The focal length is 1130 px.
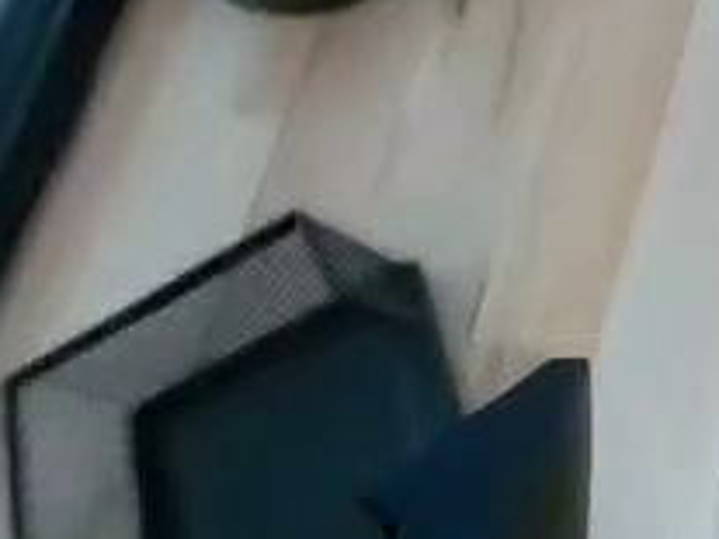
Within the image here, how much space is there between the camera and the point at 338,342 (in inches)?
12.96

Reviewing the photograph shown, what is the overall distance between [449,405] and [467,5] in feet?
0.417

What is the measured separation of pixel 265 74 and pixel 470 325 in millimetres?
127

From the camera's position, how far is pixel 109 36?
1.452 ft

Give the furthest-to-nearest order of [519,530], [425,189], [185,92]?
[185,92], [425,189], [519,530]

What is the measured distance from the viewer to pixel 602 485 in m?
0.274

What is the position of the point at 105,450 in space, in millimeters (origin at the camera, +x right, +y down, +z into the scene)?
(-68, 50, 348)

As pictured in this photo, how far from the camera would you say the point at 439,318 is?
1.043ft

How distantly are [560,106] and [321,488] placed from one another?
0.124 metres

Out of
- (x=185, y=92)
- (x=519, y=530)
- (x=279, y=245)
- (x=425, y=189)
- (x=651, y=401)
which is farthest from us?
(x=185, y=92)

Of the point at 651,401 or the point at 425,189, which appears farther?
the point at 425,189

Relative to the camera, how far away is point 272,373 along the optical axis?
0.341 m

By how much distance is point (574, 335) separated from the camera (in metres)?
0.292

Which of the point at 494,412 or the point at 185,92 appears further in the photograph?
the point at 185,92

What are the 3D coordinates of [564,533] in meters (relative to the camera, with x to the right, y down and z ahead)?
(0.016, 0.021, 0.089)

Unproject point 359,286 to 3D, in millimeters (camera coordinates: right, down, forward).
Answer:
(1, 5, 315)

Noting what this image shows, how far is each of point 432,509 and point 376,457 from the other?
0.240 metres

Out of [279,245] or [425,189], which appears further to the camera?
[425,189]

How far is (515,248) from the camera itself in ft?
1.019

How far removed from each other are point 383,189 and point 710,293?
0.111 metres

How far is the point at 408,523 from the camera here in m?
0.073

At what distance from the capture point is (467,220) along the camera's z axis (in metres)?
0.323
